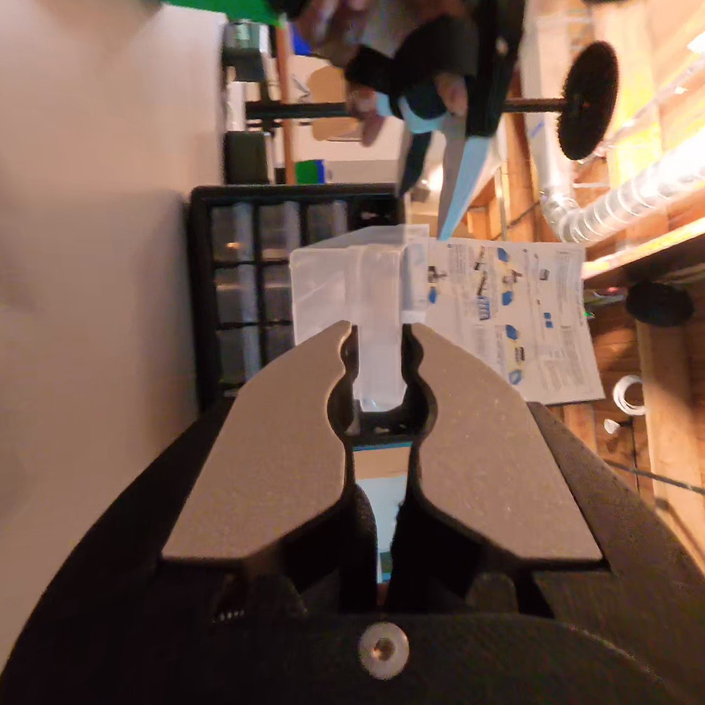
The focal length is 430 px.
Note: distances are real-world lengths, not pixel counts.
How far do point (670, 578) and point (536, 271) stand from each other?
0.738 m

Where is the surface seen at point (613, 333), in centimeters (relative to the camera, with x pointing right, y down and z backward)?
(248.6, -18.4, -387.9)

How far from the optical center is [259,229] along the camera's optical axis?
0.429m

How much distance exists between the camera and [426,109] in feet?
0.679

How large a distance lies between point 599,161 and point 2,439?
473.1 cm

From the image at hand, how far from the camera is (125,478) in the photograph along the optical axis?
274 mm

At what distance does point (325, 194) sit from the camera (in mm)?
420

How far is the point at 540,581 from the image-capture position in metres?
0.059

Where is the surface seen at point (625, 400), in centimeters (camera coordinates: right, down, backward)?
(233.9, 40.9, -347.7)

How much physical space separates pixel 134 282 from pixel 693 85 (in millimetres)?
4006

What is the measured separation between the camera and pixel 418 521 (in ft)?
0.233

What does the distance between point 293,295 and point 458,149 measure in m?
0.124

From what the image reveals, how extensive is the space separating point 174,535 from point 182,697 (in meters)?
0.025

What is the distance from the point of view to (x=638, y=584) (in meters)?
0.058

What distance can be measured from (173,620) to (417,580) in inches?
8.00

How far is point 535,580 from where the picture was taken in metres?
0.060

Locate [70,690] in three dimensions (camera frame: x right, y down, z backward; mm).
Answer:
(-32, 39, -52)

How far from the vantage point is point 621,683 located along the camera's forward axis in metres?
0.045
